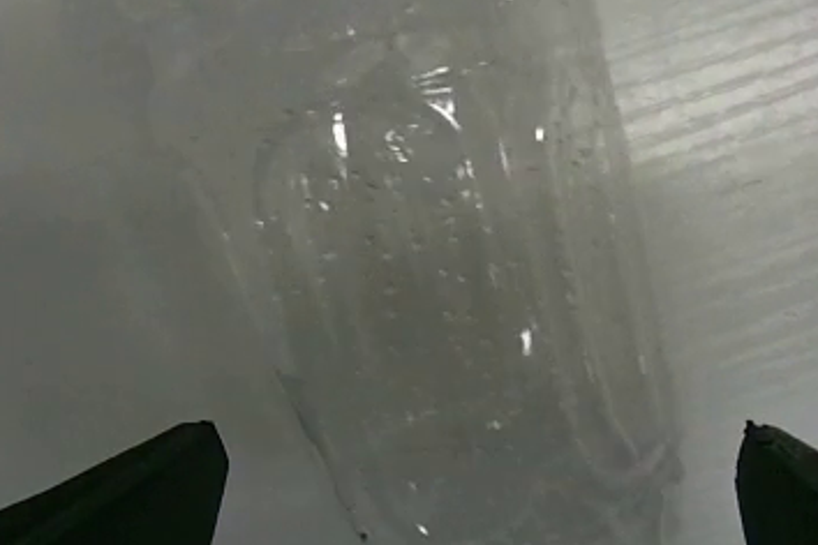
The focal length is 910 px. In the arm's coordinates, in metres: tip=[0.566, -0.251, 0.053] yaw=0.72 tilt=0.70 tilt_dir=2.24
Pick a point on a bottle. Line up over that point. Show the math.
Bottle: pixel (357, 3)
Spot straight below the gripper: (471, 402)
Error right in the picture ≈ -0.019 m
Error up in the picture ≈ 0.072 m
Picture right, in the arm's axes = (cos(yaw), sin(yaw)) = (cos(0.72), sin(0.72)) = (0.752, 0.659)
Picture up, in the arm's axes = (-sin(yaw), cos(yaw)) = (-0.659, 0.752)
Move = error right × picture right + error up × picture up = -0.019 × (0.752, 0.659) + 0.072 × (-0.659, 0.752) = (-0.062, 0.042) m
Goal = tip + move = (0.566, -0.251) + (-0.062, 0.042) = (0.504, -0.209) m
Distance to move = √((-0.062)² + 0.042²) = 0.075 m
Already lined up (within 0.02 m)? 0.075 ≥ 0.02, so no
